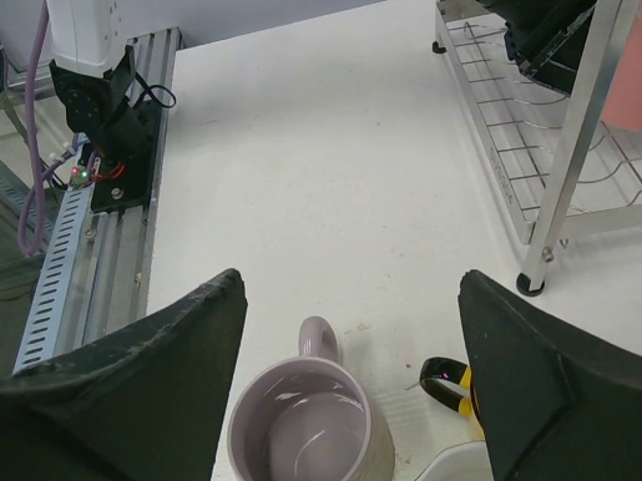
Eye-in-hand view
Does nudging the lilac ceramic mug at (309,440) toward the left edge of the picture mean closing in on the yellow mug at (439,371) sideways?
Answer:
no
If the yellow mug at (439,371) gets towed away from the middle of the image, which side goes first, left or right?
Answer:
right
